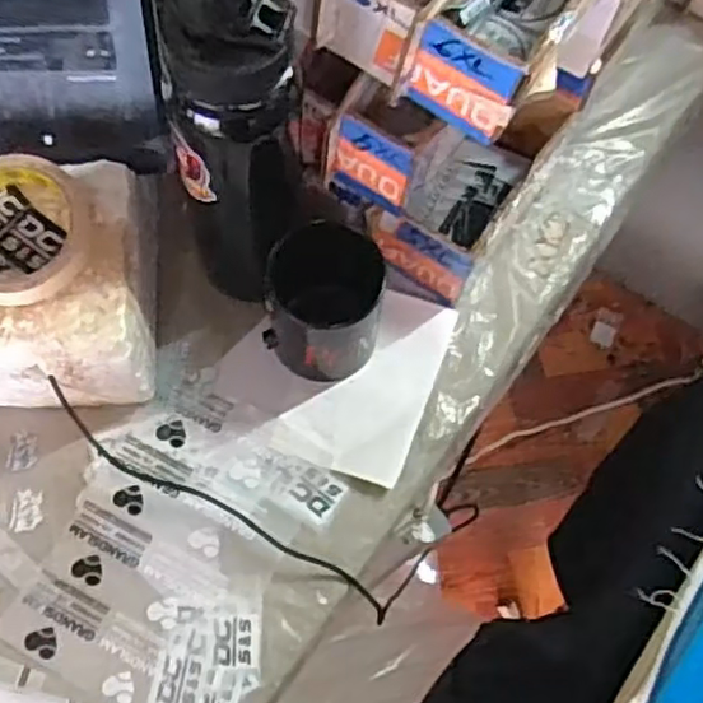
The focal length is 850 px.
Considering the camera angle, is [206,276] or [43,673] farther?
[206,276]

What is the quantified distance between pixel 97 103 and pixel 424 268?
25.7 centimetres

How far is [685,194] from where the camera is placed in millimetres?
1346

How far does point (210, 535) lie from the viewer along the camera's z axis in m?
0.583

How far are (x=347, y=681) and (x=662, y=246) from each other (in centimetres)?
100.0

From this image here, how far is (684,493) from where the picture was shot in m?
0.476

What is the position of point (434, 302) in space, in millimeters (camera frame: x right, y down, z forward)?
(64, -35, 665)

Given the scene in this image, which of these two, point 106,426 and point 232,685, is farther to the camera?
point 106,426

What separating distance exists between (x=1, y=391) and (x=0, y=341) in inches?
2.53

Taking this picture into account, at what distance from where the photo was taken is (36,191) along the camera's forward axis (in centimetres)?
55.1

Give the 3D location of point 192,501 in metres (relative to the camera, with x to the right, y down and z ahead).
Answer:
(-0.114, 0.109, 0.594)

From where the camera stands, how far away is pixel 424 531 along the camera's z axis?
679 mm

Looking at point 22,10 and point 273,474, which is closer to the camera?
point 22,10

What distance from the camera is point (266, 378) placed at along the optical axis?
0.637 meters

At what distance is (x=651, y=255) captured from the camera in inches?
57.06

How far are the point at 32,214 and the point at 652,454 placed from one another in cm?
42.2

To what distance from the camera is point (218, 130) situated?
1.601 ft

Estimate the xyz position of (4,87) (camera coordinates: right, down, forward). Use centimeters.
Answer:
(-22.2, -16.6, 54.9)

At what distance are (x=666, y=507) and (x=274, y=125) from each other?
1.017 feet

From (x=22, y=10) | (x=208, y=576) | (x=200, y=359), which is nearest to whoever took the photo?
(x=22, y=10)

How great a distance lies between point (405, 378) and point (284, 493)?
0.409 ft

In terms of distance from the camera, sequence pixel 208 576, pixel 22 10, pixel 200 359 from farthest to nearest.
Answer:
pixel 200 359 → pixel 208 576 → pixel 22 10

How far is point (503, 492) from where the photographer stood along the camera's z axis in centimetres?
136.3
